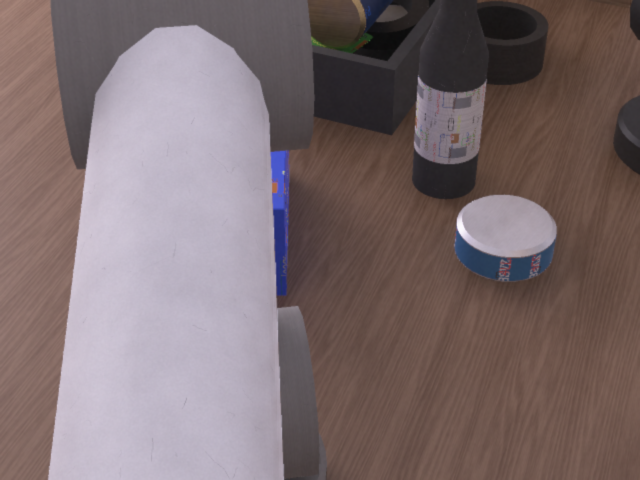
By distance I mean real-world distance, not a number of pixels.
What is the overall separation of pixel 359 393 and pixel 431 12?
48.2cm

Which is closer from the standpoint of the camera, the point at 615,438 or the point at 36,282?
the point at 615,438

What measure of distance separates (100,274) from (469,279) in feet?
1.858

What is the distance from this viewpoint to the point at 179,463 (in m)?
0.361

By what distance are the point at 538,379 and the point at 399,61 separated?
1.220 feet

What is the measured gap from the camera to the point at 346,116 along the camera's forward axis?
3.707 ft

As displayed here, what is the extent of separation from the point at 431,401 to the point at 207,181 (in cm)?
43.4

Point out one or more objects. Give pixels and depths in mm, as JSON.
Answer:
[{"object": "can", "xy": [505, 238], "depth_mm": 937}]

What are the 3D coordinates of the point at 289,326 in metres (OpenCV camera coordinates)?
(-0.019, 0.054, 0.694)

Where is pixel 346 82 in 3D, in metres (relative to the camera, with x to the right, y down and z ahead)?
(0.026, -0.156, 1.105)

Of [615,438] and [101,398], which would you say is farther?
[615,438]

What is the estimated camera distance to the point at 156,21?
0.519 metres

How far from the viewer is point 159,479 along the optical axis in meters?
0.357

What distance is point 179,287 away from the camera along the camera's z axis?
1.351 ft

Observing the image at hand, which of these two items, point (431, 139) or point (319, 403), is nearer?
point (319, 403)

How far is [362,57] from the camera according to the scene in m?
1.092

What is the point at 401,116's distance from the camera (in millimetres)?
1134

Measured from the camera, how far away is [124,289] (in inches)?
16.28
